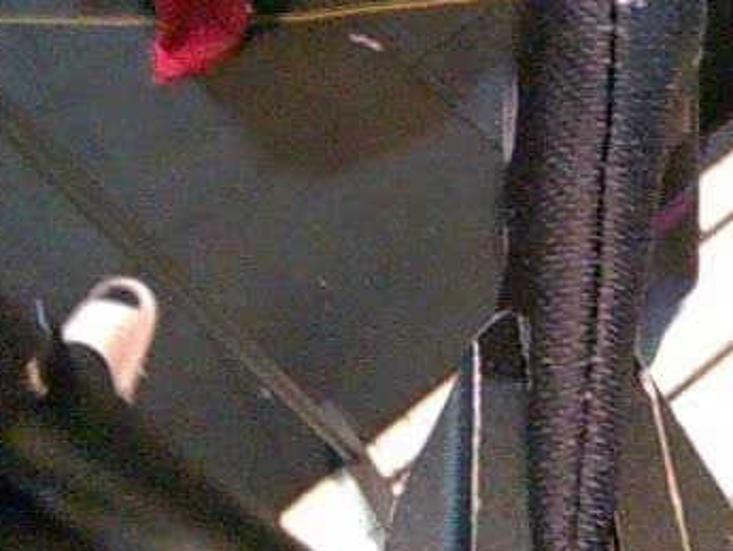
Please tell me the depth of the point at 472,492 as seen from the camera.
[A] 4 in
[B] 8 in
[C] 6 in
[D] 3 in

[D] 3 in

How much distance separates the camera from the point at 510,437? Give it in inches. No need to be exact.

3 in

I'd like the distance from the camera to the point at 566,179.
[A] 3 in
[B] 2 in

[A] 3 in

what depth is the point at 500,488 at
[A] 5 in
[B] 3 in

[B] 3 in

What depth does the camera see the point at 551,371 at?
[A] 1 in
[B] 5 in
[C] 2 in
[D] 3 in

[D] 3 in

